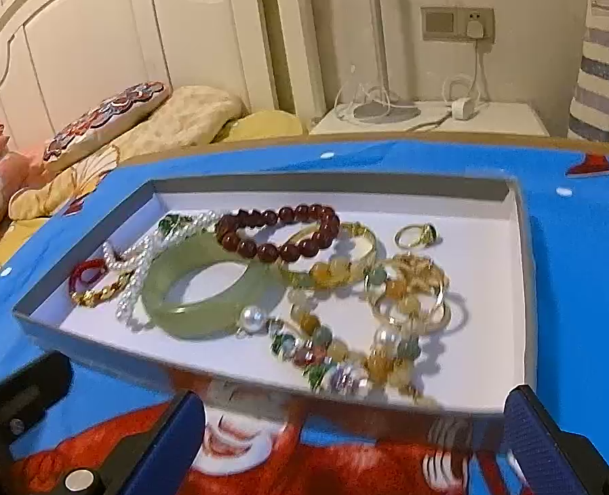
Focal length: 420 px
How far into the scene is the spot at pixel (516, 470), counting from the camera?
(a) 12.5cm (b) 23.4cm
a
Which is closer to the camera if you compare the spot at pixel (459, 192) and the spot at pixel (476, 95)?
(a) the spot at pixel (476, 95) (b) the spot at pixel (459, 192)
b
Is the distance from the camera to the spot at pixel (104, 355) greater than the distance to the spot at pixel (170, 7)?
(a) No (b) Yes
a
is the spot at pixel (38, 377) closer than 30cm to the camera
(a) No (b) Yes
b
Does the gap between the lens and the spot at pixel (592, 426) exceed 7cm?
(a) Yes (b) No
a
